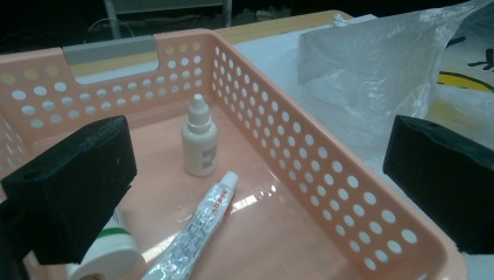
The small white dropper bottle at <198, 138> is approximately 3 centimeters in width.
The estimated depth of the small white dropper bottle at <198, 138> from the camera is 21 centimeters.
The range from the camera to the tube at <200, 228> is 19 centimeters.
